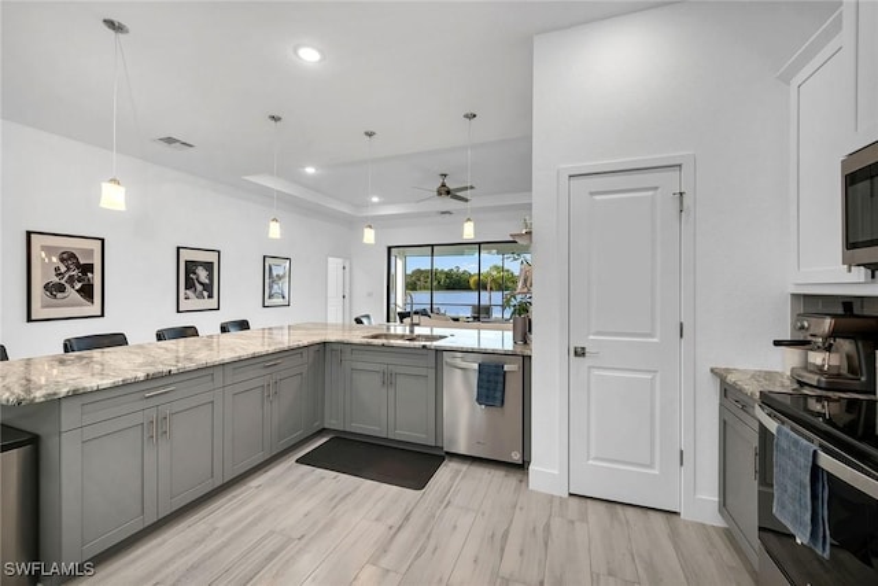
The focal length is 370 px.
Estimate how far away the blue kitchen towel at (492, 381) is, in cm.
275.8
